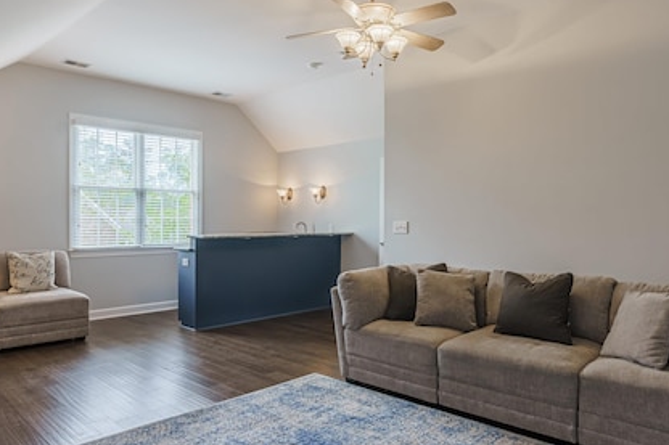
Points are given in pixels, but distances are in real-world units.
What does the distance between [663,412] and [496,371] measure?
0.85 m

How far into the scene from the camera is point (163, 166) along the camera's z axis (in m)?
6.98

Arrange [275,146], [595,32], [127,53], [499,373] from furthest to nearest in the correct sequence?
[275,146] → [127,53] → [595,32] → [499,373]

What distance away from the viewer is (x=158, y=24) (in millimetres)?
4606

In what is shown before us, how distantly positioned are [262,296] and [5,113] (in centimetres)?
367

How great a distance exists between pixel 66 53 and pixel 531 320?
5.34m

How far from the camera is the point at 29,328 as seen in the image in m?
4.69

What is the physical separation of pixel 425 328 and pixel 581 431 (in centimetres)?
117

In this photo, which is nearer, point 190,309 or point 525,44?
point 525,44

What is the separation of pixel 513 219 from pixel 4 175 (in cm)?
547

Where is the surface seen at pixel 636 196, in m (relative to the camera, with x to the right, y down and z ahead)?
(2.23, -0.19, 3.79)

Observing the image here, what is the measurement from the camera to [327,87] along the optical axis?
21.8ft

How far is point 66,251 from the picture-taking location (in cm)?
600

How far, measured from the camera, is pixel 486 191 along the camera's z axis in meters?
4.58

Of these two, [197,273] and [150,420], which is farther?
[197,273]

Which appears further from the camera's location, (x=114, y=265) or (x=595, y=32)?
(x=114, y=265)

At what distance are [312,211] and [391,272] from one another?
3.99 meters

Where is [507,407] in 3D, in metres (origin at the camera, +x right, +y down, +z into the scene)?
(1.05, 1.13, 3.07)

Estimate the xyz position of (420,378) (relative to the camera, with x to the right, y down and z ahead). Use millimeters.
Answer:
(589, 1078, 3450)

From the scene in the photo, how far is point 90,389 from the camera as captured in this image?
11.9 feet

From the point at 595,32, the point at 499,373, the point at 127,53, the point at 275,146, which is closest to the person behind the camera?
the point at 499,373

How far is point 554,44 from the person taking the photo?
4186mm

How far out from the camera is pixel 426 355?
341 centimetres
